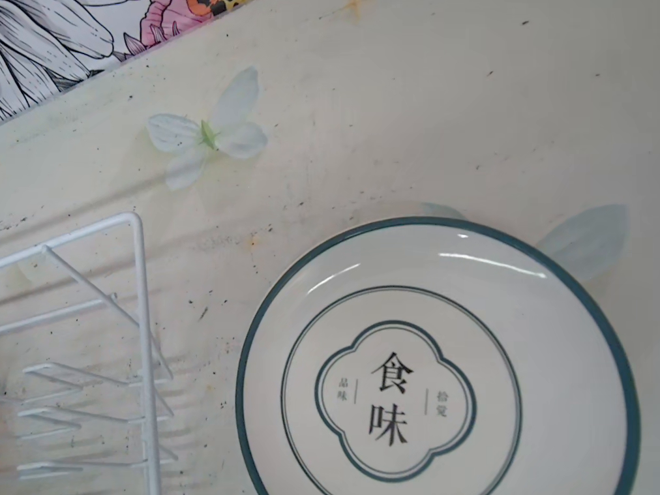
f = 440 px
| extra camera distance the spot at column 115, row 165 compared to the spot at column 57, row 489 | 11 cm |
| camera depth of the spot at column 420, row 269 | 27 cm |
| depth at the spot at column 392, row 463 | 23 cm |
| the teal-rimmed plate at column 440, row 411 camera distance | 24 cm |
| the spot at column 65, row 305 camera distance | 32 cm |
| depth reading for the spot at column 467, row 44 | 35 cm |
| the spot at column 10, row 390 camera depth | 30 cm |
